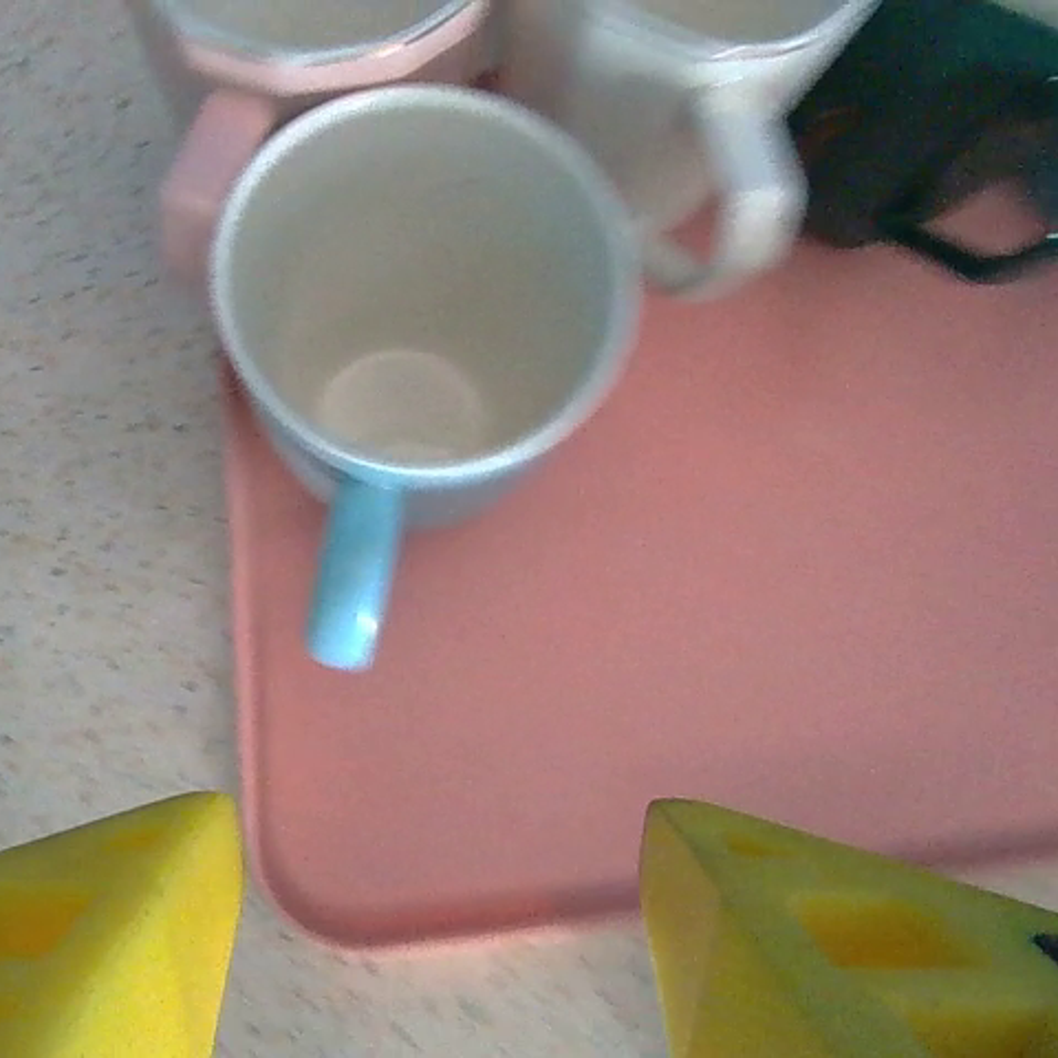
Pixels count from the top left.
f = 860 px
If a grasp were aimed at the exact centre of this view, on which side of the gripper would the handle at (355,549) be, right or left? Left
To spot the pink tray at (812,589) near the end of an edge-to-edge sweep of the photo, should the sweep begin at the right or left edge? Left
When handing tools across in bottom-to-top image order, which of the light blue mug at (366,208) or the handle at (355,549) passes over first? The handle
